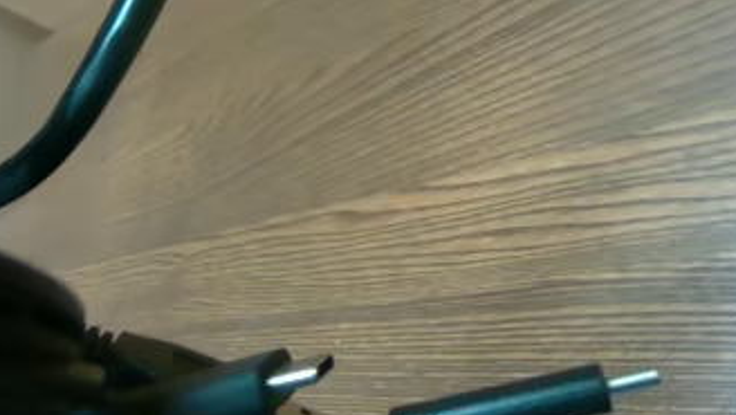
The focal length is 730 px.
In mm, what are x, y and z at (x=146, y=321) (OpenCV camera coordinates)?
(-185, 95, 622)

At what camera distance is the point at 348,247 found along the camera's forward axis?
481 millimetres

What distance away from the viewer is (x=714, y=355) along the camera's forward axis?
30.8 cm

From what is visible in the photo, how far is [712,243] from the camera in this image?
0.321m

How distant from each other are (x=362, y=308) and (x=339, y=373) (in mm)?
42

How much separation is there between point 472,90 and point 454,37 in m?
0.048

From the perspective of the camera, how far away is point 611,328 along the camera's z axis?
34.3cm

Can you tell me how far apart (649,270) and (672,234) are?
0.020 meters

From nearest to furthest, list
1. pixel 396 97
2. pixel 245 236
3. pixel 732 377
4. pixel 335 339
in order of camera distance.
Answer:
pixel 732 377 → pixel 335 339 → pixel 396 97 → pixel 245 236

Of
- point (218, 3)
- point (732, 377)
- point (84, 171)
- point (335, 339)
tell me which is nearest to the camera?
point (732, 377)

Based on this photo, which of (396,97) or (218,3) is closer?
(396,97)

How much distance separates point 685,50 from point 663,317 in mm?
135

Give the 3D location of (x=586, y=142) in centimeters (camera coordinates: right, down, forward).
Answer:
(11.6, -3.5, 38.1)

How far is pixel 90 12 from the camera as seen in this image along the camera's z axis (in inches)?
37.89

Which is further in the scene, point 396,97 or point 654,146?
point 396,97

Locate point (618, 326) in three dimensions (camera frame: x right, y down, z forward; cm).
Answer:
(11.7, 5.5, 34.1)

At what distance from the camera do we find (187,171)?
25.76 inches

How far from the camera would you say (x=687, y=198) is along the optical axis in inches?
13.21

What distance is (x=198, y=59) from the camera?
70.9cm

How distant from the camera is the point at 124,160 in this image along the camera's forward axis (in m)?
0.747

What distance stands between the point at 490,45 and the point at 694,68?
0.437 feet

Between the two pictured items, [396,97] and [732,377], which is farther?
[396,97]

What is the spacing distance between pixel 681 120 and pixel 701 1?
65 mm
